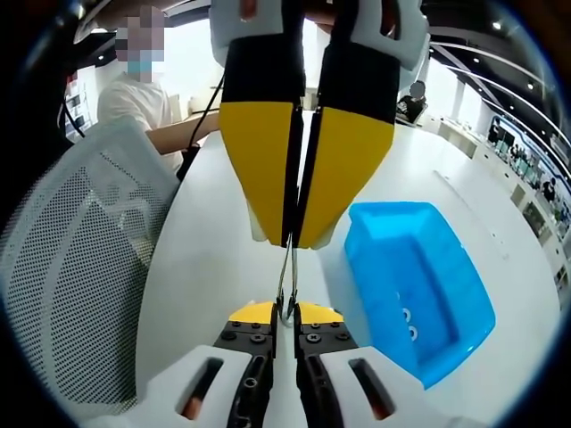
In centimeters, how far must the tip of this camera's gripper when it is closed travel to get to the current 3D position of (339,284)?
6.0

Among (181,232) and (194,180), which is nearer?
(181,232)

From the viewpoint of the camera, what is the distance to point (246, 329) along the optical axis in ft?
0.243

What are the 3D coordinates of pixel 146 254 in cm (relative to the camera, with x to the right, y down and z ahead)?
(-18.5, 4.8, 19.5)

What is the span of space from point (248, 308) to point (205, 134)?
0.510m

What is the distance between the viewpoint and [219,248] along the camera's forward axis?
0.191 metres

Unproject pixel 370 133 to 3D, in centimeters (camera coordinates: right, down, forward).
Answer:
(2.2, -2.2, 4.2)

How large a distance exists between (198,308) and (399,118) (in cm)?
234.9

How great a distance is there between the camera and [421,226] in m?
0.190

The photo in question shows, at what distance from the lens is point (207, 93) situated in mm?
3178

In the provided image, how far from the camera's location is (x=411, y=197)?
27.5 centimetres

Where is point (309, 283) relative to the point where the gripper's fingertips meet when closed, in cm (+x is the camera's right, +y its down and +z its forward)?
(1.6, -0.1, 4.1)

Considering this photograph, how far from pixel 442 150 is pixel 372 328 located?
31.31 inches

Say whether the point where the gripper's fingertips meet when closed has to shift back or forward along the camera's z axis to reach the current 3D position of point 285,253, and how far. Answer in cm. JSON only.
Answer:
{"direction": "forward", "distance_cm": 6.5}

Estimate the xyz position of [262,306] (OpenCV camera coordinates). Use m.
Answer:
(-0.014, 0.051, 0.099)

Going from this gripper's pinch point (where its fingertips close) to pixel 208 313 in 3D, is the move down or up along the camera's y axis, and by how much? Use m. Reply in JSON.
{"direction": "down", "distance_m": 0.021}

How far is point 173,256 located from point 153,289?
0.149 feet

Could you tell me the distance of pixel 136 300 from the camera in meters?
0.154

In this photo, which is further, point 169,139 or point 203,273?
point 169,139

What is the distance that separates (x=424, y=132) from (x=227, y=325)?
1.099 metres

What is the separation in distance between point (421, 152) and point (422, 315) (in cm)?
54.0

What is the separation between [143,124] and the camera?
38.4cm

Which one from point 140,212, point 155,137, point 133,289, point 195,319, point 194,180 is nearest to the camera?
point 195,319

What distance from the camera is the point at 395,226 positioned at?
0.620 feet

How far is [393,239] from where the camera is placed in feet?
0.653

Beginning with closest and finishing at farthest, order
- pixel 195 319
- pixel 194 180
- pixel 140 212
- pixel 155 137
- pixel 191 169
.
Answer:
1. pixel 195 319
2. pixel 140 212
3. pixel 194 180
4. pixel 191 169
5. pixel 155 137

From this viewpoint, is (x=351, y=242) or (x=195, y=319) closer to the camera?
(x=195, y=319)
